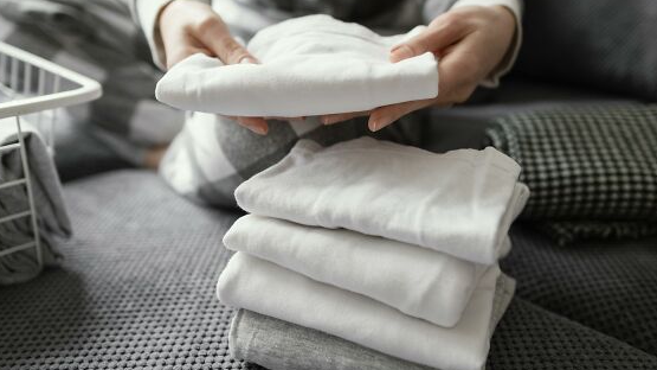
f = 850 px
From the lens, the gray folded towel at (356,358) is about 65.0 cm away.
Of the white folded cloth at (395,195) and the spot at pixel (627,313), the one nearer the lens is the white folded cloth at (395,195).
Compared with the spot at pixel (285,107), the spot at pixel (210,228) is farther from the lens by 23.7 cm.
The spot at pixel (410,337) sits 62.3 cm from the camera.
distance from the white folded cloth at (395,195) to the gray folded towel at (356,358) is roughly 12.9 cm
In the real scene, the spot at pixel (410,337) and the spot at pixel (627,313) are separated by 25.2 cm, point to point.
